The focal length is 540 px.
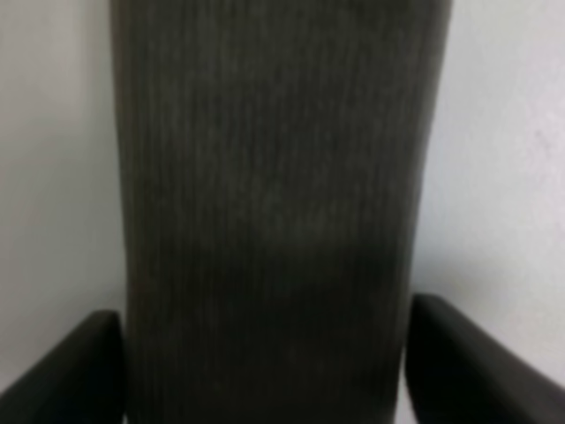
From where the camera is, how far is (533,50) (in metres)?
0.112

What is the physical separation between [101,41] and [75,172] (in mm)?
29

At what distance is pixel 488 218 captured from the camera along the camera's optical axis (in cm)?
12.5

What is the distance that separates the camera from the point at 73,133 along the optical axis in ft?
0.388

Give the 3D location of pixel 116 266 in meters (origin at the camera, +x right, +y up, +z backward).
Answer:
(-0.041, -0.010, -0.129)

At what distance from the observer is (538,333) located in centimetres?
13.5

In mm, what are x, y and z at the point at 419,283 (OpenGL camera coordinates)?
(32, -14, -130)

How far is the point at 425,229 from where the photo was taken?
0.412 feet

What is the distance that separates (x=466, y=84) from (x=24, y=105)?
9.3 centimetres

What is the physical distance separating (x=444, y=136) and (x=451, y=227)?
0.021 meters

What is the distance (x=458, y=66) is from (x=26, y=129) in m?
0.092

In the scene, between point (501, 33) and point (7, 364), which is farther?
point (7, 364)

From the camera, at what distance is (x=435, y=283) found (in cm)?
13.0

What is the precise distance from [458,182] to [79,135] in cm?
8.4

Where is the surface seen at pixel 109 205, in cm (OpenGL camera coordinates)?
(-4.1, 0.4, -12.4)

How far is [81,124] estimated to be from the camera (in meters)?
0.118

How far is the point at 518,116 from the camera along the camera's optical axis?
11.7 centimetres

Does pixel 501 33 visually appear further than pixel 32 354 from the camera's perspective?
No

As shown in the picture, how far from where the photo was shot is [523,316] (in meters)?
0.133
